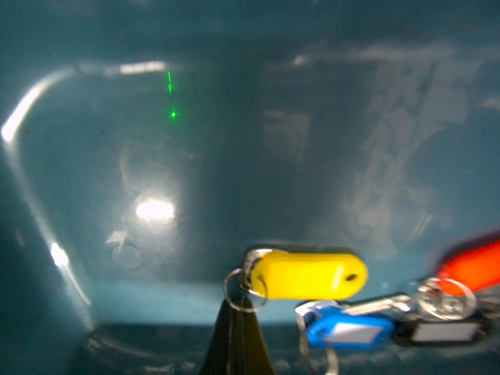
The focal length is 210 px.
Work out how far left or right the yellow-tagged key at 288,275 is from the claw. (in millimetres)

Right: 18 mm.

